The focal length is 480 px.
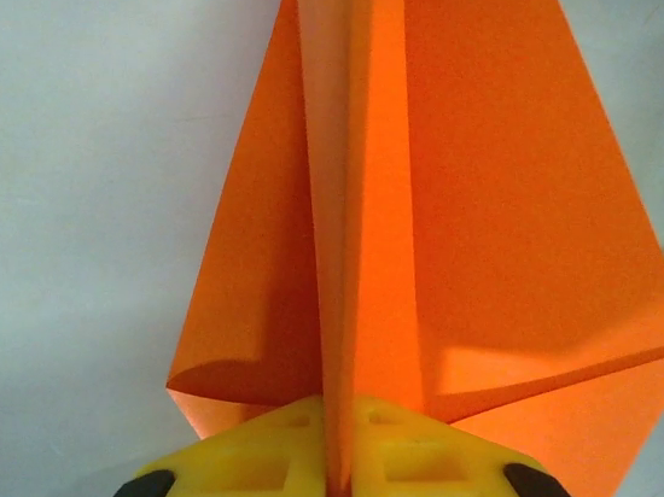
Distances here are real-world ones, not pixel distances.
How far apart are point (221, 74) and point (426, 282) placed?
0.06 metres

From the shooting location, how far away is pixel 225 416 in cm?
8.6

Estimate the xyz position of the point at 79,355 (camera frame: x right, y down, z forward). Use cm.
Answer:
(-4.1, 1.7, 7.6)

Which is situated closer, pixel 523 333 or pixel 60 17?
pixel 60 17

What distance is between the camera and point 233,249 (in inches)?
3.23

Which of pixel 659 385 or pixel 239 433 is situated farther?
pixel 659 385

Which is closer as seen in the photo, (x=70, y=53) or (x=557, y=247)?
(x=70, y=53)

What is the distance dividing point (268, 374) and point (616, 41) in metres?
0.11

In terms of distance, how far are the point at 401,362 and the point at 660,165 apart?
0.299ft

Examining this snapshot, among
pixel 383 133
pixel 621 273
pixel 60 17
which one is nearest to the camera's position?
pixel 60 17

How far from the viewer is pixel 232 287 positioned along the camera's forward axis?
0.08m

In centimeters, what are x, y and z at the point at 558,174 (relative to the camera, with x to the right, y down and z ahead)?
(5.1, -1.7, 10.6)

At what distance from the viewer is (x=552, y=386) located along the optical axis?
110 mm

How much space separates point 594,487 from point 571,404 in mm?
35

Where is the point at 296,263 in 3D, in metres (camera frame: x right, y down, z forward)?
(-0.006, 0.003, 0.085)

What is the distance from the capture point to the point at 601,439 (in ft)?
0.41

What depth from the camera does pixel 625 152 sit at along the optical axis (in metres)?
0.12

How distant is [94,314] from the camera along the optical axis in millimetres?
76

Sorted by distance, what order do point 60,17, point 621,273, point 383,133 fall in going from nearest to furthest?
point 60,17 → point 383,133 → point 621,273

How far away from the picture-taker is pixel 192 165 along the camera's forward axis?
0.256 feet

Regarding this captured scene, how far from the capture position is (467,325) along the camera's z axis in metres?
0.10

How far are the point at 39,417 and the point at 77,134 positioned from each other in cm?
4.5
